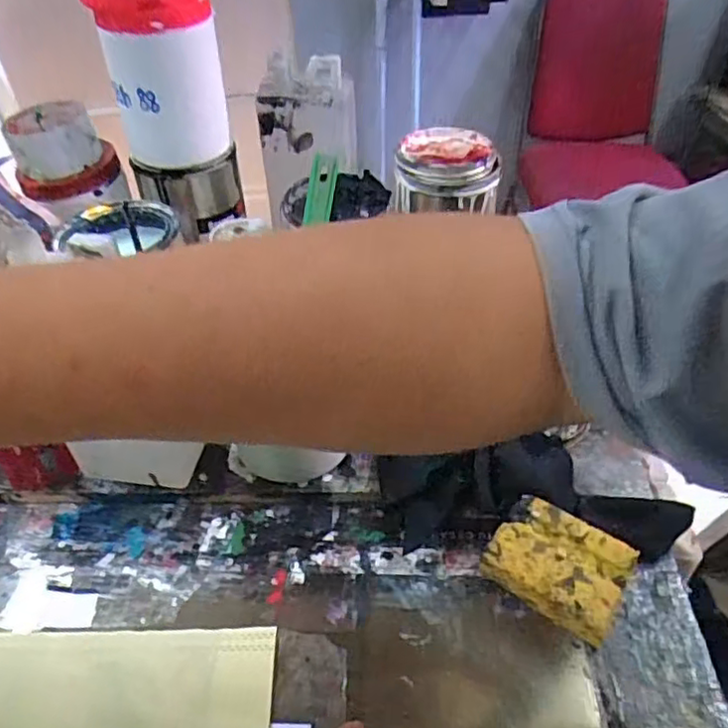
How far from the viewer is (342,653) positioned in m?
0.442

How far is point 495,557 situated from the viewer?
1.511ft

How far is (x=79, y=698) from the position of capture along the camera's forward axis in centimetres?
41.0

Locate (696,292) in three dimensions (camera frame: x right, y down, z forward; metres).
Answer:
(0.110, -0.024, 0.214)

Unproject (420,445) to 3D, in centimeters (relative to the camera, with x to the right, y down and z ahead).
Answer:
(2.2, 3.3, 25.3)

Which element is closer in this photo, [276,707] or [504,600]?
[276,707]

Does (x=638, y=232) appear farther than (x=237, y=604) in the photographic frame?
No

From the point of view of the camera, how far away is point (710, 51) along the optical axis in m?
1.810

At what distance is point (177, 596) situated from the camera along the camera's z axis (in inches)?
18.78

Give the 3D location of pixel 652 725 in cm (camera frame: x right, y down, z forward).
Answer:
(18.4, 23.1, 40.3)

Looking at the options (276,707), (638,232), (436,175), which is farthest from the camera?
(436,175)

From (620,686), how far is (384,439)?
30.2 cm

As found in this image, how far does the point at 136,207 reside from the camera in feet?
1.986

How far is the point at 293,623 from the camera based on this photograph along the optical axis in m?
0.458

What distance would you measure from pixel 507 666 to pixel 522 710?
1.41 inches

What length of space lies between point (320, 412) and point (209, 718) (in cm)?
27.9

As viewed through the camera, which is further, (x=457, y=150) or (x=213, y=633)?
(x=457, y=150)

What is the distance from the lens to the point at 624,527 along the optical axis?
0.501 m

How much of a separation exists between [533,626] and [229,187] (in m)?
0.514

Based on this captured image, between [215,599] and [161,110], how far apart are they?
0.437m

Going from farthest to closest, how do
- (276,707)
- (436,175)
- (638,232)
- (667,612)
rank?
(436,175) > (667,612) > (276,707) > (638,232)

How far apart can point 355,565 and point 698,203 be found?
14.03 inches

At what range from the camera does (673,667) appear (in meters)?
0.431
